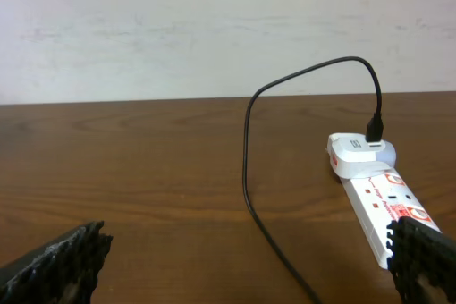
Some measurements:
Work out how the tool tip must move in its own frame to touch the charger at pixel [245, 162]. right by 0.005 m, then down by 0.123 m, then forward by 0.286 m
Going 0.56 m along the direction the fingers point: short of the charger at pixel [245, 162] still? no
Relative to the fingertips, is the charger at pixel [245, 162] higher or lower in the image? higher
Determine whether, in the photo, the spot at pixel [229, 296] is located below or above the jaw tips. below
